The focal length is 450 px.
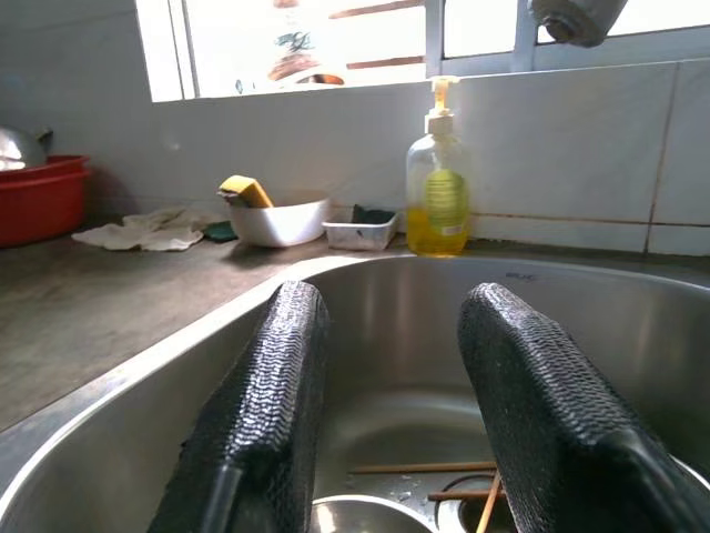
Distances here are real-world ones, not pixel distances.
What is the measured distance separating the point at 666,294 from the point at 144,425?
0.447 m

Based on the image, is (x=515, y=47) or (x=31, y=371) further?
(x=515, y=47)

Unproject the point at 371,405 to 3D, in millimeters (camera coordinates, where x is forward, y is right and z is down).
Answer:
(526, 18, 166)

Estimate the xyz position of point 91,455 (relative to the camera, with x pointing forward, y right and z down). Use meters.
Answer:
(0.256, -0.150, 0.109)

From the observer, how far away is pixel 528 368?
0.069 metres

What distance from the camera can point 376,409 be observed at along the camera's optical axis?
52.8 centimetres

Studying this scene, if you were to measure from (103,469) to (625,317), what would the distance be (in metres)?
0.451

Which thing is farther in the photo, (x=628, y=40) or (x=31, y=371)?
(x=628, y=40)

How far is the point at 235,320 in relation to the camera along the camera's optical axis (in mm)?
381

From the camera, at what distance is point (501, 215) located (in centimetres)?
53.7

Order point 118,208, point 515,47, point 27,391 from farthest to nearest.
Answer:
point 118,208, point 515,47, point 27,391

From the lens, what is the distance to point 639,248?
0.484m

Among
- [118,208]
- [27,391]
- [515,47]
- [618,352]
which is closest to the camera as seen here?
[27,391]

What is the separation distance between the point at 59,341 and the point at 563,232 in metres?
0.503

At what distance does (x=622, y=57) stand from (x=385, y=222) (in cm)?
31.2

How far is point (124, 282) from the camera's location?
18.99 inches

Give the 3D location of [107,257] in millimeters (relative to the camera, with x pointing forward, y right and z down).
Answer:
(583, -322, -7)

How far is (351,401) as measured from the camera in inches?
20.28

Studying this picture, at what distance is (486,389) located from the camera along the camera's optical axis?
89mm

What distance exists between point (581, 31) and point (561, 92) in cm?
23.6

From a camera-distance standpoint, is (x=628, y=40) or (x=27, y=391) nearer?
(x=27, y=391)

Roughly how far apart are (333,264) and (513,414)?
1.416 ft

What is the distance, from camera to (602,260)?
0.472 metres
